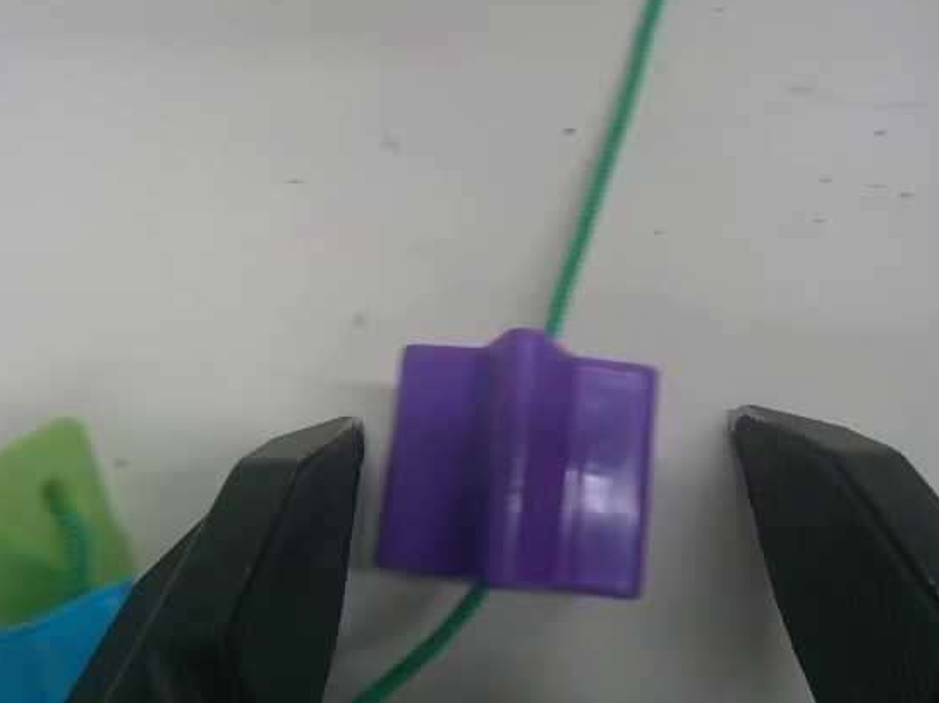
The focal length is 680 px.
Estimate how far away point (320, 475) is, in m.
0.078
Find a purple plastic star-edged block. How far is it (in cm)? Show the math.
Pixel: (517, 482)
Opposite edges: (508, 586), (529, 330)
Apparent span = √((529 - 508)² + (586 - 330)²) = 257 px
Actual span ≈ 2.9 cm
Depth = focal length × actual span / apparent span = 680 × 2.9 / 257 = 7.7 cm
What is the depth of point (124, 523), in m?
0.104
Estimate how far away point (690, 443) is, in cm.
9.9
